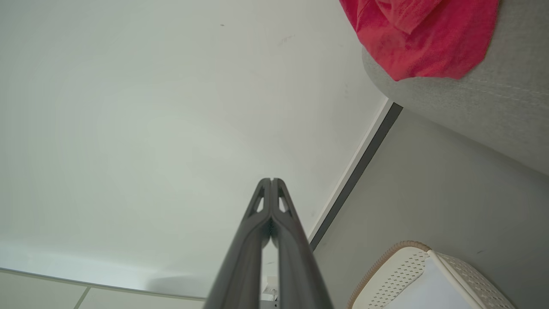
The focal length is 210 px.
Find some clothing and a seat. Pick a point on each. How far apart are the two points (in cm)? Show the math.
Clothing: pixel (423, 34), depth ≈ 17.5 cm
Seat: pixel (480, 111), depth ≈ 18.7 cm
Difference across the image ≈ 8.9 cm
Depth difference = 18.7 - 17.5 = 1.2 cm
Total distance = sqrt(difference across the image^2 + depth difference^2) = sqrt(8.9^2 + 1.2^2) = 9.0 cm
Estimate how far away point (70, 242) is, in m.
0.840
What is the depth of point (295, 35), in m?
0.538
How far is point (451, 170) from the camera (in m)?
0.481
